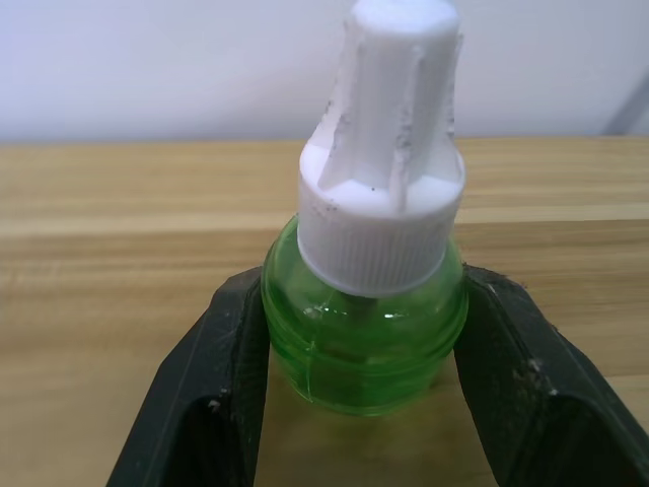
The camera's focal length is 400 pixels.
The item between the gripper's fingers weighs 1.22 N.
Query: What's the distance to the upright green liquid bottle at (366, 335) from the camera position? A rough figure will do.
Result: Roughly 7 centimetres.
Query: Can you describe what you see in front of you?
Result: A see-through green bottle with a white ribbed cap sits between my two dark gripper fingers. Behind and below it is a light brown surface with wood grain, and a pale, plain background is at the top.
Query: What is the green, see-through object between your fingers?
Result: It is a bottle.
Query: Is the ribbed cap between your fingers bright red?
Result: No, it's white.
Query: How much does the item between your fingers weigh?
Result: 1.22 N
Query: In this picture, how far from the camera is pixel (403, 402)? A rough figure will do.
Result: Looks like 8 centimetres.
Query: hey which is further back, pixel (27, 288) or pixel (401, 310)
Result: Probably pixel (27, 288).
